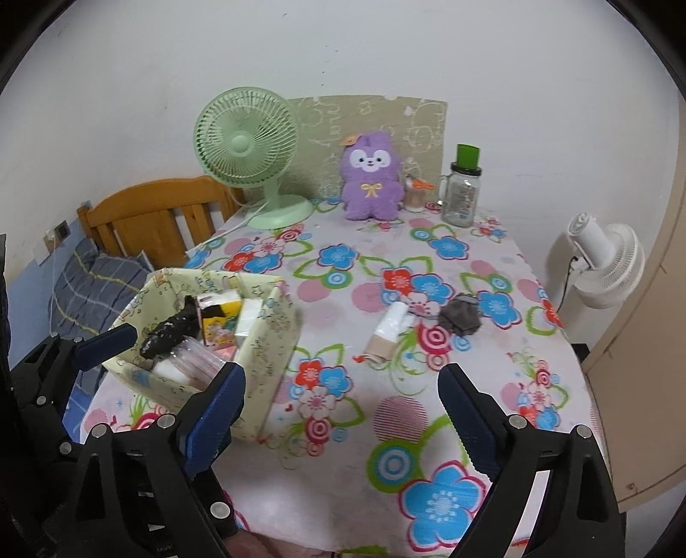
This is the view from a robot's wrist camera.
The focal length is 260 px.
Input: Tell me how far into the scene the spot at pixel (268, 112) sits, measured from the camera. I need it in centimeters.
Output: 38.7 centimeters
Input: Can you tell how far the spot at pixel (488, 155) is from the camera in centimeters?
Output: 54.9 centimeters
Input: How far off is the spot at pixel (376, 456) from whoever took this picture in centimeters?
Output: 22.3 centimeters
